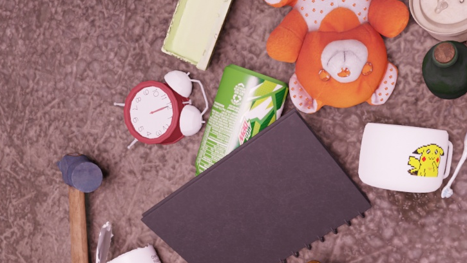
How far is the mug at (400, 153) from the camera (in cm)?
66.7
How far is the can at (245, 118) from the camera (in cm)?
73.1
